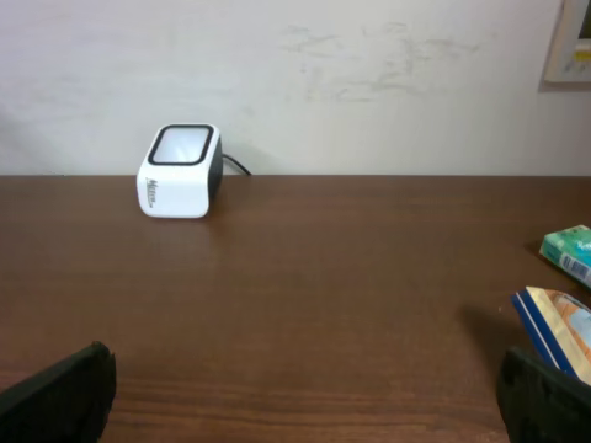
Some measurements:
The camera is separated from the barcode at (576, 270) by 38.5 cm.
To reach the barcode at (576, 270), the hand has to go right.
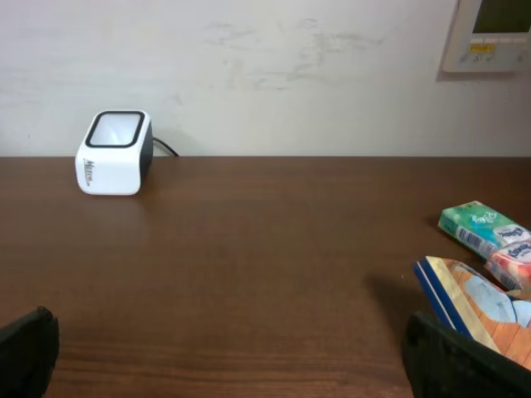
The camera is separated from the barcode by 39.1 cm.
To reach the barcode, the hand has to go right.
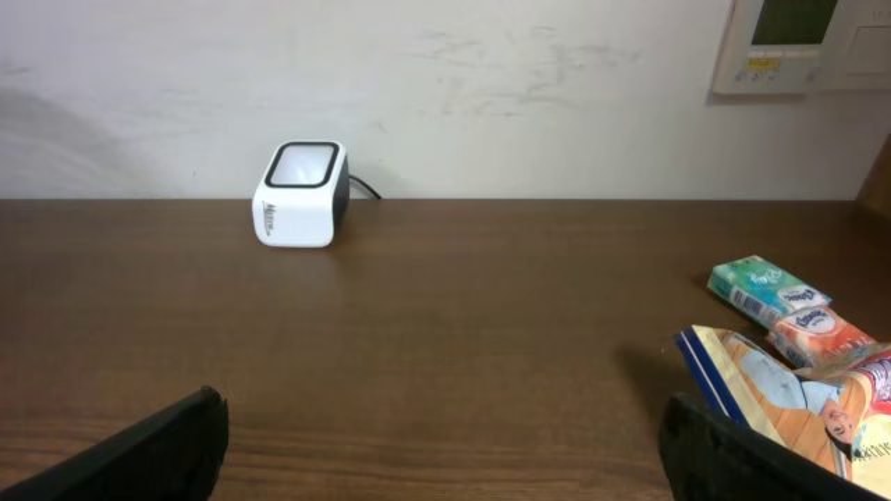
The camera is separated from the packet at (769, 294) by 37.7 cm.
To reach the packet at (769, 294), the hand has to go right.
